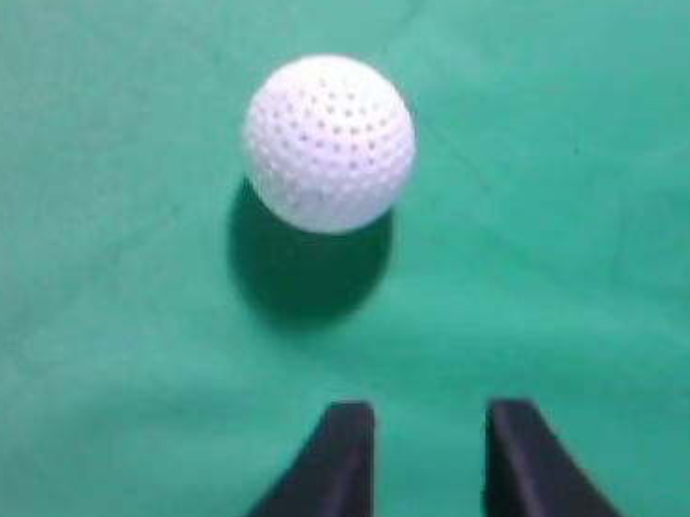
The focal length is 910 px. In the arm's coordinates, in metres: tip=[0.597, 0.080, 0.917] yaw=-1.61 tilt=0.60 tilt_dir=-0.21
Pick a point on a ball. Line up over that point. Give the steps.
Ball: at (330, 144)
Where the gripper would land: (380, 454)
Gap right in the image ~ -0.016 m
Gap up in the image ~ 0.064 m
Image right, in the arm's axes = (cos(yaw), sin(yaw)) = (cos(-1.61), sin(-1.61)) = (-0.039, -0.999)
Image up, in the arm's axes = (-sin(yaw), cos(yaw)) = (0.999, -0.039)
Move = gap right * image right + gap up * image up = -0.016 * (-0.039, -0.999) + 0.064 * (0.999, -0.039) = (0.065, 0.013) m
Goal = tip + move = (0.597, 0.080) + (0.065, 0.013) = (0.662, 0.093) m
Distance to move = sqrt(0.065**2 + 0.013**2) = 0.066 m
Lined up to begin with (within 0.02 m)? 0.066 >= 0.02, so no
